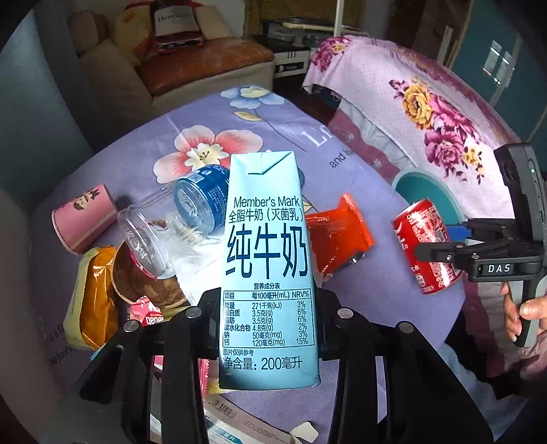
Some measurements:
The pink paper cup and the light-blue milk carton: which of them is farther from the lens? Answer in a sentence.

Comparing the light-blue milk carton and the pink paper cup, the more distant object is the pink paper cup.

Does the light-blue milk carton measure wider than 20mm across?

yes

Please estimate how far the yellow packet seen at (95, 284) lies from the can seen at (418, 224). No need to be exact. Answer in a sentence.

Measured in 3D, the distance from the yellow packet seen at (95, 284) to the can seen at (418, 224) is 347mm.

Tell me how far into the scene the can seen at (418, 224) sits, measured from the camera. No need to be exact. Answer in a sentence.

Looking through the camera, the can seen at (418, 224) is about 165mm away.

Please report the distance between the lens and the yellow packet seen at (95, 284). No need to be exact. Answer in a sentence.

The yellow packet seen at (95, 284) lies at roughly 170mm from the camera.

